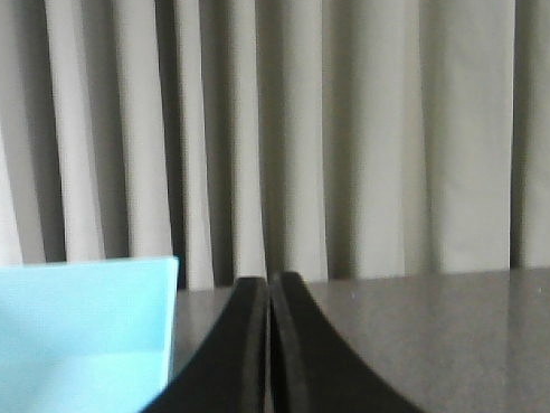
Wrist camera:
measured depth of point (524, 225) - 83.2cm
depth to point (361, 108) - 76.9cm
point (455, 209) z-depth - 81.9cm
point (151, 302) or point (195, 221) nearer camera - point (151, 302)
